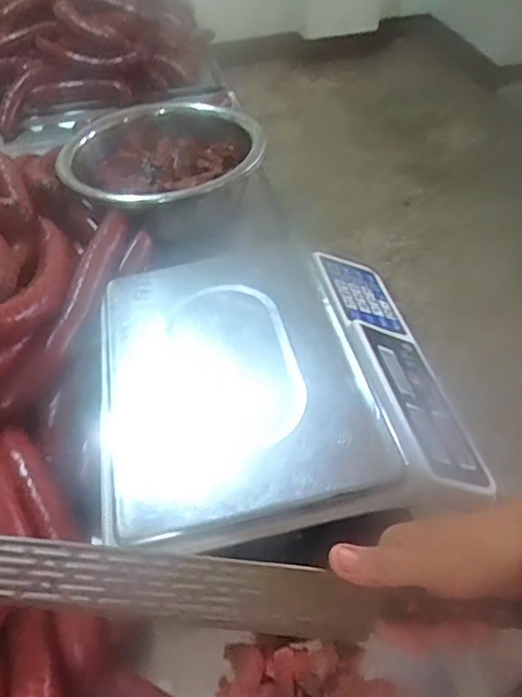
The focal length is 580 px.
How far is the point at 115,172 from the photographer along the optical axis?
83.7cm

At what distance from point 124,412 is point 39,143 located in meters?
0.838

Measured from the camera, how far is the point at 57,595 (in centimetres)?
27.7

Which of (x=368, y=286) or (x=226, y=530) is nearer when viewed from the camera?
(x=226, y=530)

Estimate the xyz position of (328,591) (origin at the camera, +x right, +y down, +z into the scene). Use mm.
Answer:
(37, 131, 312)

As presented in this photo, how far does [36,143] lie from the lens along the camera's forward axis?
1169 mm

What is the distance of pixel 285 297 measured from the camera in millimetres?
583

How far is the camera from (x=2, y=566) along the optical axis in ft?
0.877

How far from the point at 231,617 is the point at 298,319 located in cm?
29.5

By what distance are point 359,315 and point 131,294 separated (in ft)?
0.802

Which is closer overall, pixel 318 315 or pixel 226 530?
pixel 226 530

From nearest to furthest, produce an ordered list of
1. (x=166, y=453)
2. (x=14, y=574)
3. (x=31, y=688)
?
(x=14, y=574), (x=31, y=688), (x=166, y=453)

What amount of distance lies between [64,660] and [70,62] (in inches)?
46.49

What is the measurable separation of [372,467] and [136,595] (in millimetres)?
221

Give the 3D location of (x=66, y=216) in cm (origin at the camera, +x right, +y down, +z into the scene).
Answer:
(-26.1, -17.7, 78.1)

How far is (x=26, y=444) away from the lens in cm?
52.0

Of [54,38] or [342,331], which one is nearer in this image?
[342,331]

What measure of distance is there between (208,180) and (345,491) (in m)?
0.541

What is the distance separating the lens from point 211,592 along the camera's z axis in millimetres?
298

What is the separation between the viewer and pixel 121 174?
2.743ft

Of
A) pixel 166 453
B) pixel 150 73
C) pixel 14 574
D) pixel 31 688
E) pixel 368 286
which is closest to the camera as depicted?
pixel 14 574

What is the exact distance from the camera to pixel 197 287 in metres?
0.621

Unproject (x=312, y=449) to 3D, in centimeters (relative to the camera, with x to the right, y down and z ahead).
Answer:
(4.1, 8.0, 46.1)
